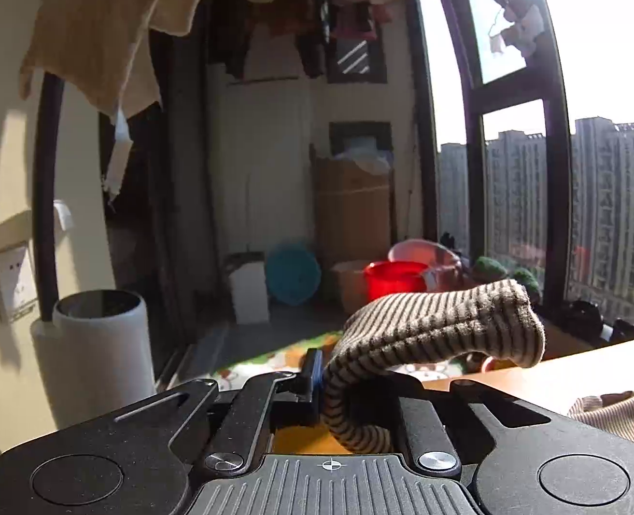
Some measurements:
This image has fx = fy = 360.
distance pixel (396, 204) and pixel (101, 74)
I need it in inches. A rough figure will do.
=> Somewhere around 96 inches.
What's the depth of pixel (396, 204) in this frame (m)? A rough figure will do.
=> 2.54 meters or so.
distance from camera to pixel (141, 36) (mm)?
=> The depth is 225 millimeters.
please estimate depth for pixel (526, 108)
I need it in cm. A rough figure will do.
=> Roughly 134 centimeters.
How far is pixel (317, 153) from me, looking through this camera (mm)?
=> About 2410 millimeters from the camera.
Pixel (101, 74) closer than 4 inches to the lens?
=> no
